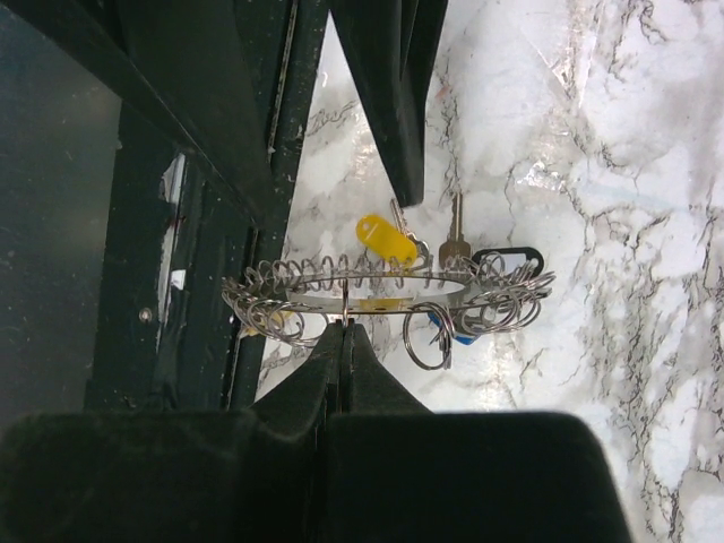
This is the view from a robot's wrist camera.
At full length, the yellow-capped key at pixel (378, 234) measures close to 0.048 m.
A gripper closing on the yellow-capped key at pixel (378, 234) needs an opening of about 0.022 m.
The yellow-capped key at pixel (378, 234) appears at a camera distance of 0.314 m.
